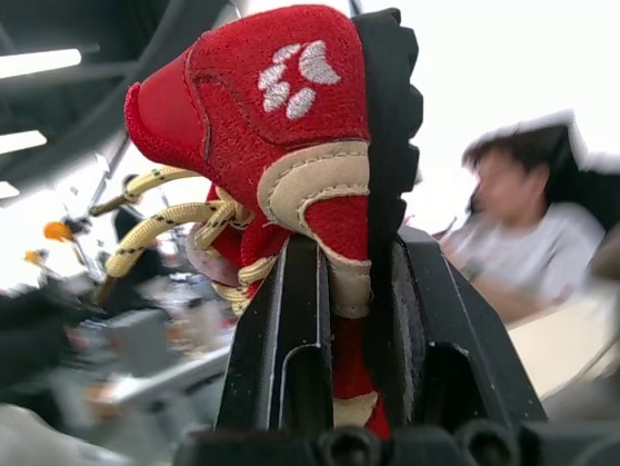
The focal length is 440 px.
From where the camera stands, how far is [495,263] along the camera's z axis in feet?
3.210

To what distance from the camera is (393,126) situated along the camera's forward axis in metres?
0.080

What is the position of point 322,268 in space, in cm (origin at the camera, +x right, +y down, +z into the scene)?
(0.2, 0.6, 7.5)

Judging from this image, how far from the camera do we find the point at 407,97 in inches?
3.14

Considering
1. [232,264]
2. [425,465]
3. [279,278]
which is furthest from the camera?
[232,264]

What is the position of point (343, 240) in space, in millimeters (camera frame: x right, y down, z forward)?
(6, 1, 79)

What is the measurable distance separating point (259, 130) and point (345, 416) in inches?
2.57

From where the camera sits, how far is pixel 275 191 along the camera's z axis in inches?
3.16

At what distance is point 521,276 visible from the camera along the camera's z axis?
92.5 centimetres

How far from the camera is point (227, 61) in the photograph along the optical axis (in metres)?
0.080

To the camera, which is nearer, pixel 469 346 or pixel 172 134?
pixel 469 346

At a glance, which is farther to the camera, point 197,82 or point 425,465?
point 197,82

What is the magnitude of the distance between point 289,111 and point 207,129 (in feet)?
0.055

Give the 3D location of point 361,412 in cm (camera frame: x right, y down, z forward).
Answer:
(1.2, 4.1, 9.8)

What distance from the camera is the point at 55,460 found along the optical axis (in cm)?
30.1

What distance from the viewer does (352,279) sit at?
81 mm

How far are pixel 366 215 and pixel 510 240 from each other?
1002mm

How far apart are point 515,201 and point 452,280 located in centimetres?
100.9

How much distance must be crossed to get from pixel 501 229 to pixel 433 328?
1.031 m

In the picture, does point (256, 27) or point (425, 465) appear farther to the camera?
point (256, 27)

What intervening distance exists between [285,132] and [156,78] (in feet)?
0.128

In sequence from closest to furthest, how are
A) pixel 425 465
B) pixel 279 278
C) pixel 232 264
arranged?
pixel 425 465, pixel 279 278, pixel 232 264

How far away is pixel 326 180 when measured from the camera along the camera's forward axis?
3.08 inches
